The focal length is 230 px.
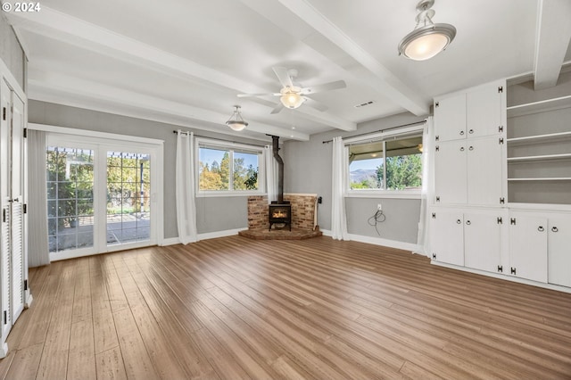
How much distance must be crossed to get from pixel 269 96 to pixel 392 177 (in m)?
3.10

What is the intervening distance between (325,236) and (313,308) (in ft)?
11.8

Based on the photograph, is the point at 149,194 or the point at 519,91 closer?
the point at 519,91

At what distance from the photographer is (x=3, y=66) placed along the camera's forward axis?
176 cm

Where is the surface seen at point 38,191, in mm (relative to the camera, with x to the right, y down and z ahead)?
(-3791, 21, 3561)

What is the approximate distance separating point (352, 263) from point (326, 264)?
0.42m

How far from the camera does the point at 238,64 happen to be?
2770mm

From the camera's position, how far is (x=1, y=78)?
1713mm

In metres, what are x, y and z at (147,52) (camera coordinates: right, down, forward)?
(-1.46, -1.46, 2.45)

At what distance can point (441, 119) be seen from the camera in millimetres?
3598

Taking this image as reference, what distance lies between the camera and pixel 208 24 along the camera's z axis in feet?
6.97

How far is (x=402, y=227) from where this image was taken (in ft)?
15.0

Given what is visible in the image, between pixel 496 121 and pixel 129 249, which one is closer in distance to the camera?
pixel 496 121

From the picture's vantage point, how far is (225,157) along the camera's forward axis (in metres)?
5.97

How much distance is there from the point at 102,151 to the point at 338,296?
4.67 m

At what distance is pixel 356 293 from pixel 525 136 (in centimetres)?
313

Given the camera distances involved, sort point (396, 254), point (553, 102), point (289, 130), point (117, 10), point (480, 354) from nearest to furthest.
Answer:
1. point (480, 354)
2. point (117, 10)
3. point (553, 102)
4. point (396, 254)
5. point (289, 130)

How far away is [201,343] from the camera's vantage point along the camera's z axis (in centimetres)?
176

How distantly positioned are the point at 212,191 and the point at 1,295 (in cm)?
407

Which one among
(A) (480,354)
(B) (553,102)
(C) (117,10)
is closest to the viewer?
(A) (480,354)

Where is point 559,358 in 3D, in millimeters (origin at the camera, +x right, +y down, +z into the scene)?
(1902, 1166, 1606)

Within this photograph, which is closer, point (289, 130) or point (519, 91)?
point (519, 91)

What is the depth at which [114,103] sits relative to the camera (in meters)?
3.86
